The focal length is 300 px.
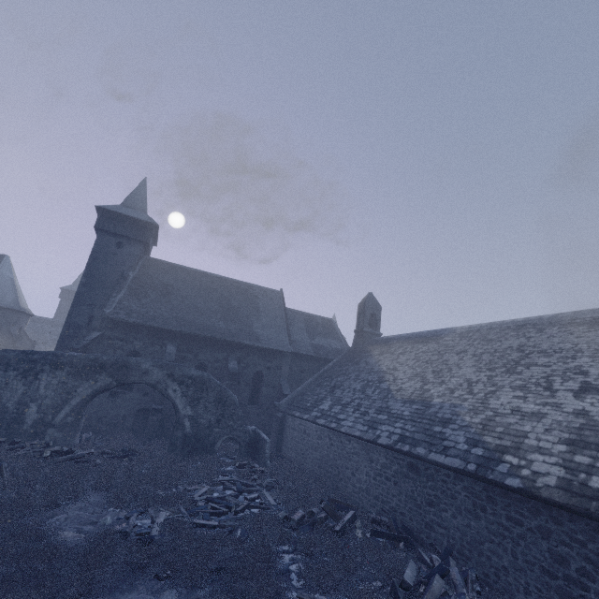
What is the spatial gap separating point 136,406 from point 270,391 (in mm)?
9109

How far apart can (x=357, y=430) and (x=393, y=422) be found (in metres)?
1.73

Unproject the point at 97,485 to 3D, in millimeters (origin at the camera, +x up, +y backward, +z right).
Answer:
(-6727, -10844, -7303)

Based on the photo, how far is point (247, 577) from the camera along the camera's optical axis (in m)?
6.61

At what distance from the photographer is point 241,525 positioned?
902cm

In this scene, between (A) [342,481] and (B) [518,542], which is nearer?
(B) [518,542]

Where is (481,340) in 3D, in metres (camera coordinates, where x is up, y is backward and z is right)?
(-2.02, -14.88, 9.05)

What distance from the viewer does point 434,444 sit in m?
10.1

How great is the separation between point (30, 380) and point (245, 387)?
1221 centimetres

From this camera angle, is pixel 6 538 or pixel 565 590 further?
pixel 6 538

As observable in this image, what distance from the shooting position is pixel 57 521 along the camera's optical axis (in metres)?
8.33

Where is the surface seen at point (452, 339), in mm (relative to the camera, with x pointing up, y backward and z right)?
(-2210, -16641, 8502)

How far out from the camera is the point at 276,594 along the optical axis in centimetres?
646

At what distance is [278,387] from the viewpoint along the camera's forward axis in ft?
76.2

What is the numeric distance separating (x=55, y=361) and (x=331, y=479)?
14.6 m

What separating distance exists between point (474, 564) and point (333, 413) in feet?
28.7

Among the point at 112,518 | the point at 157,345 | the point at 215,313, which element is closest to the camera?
the point at 112,518

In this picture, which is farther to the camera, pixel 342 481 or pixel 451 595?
pixel 342 481

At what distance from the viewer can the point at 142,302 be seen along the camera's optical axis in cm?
2131

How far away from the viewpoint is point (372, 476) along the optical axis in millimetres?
11961

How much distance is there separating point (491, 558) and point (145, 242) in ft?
85.4

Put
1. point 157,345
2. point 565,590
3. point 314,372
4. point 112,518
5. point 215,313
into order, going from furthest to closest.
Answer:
point 314,372, point 215,313, point 157,345, point 112,518, point 565,590

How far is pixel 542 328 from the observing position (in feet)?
43.1
